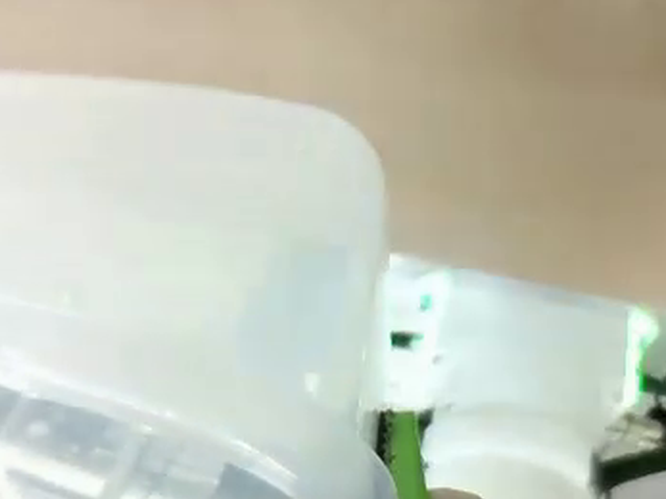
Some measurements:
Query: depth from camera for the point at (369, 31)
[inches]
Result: 9.8 in
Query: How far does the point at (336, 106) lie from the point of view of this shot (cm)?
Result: 27.6 cm
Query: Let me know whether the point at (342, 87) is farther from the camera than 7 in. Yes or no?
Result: Yes
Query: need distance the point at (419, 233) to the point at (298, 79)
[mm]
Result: 90 mm
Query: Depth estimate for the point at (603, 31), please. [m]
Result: 0.220 m
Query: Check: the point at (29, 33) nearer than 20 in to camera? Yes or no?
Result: Yes
